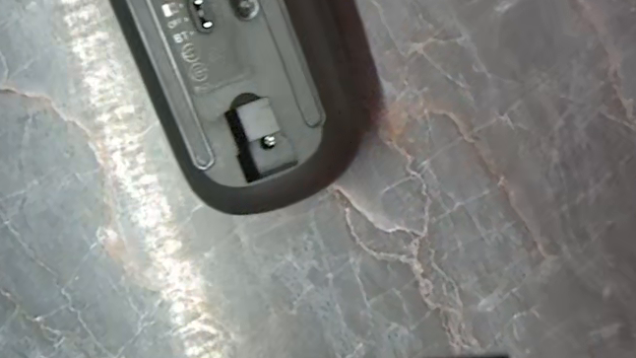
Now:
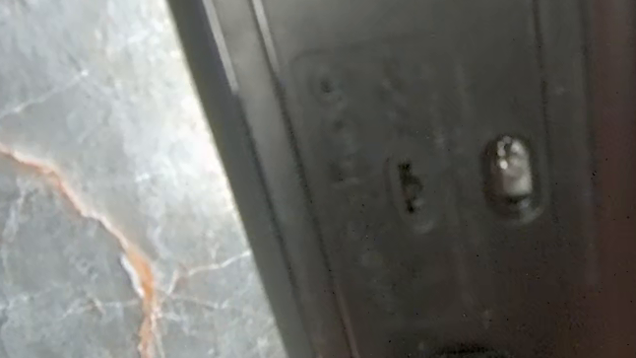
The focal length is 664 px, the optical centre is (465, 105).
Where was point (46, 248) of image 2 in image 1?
[46, 146]
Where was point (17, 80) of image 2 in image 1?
[24, 51]
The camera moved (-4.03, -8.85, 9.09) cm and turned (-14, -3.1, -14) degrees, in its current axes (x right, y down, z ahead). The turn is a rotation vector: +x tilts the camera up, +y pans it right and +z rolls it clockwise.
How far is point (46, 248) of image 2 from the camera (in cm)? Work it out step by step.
In image 1: (46, 146)
Lens distortion: small, but non-square pixels can throw off triangulation
Depth: about 10.8 cm
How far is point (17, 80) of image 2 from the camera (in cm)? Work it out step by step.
In image 1: (24, 51)
Lens distortion: small
Corrected for the turn = (24, 51) rotated by (14, 3.1, 14) degrees = (92, -220)
Disparity in y = -220 - 80 = -300 px
Pixels from centre = -220 - 105 = -325 px
Depth = (focal length * move down - pixels from centre * move ahead) / disparity = (664 * (-8.85) - (-325) * 9.09) / (-300) = (-5876.4 - (-2954.25)) / (-300) = -2922.15 / (-300) = 9.7 cm
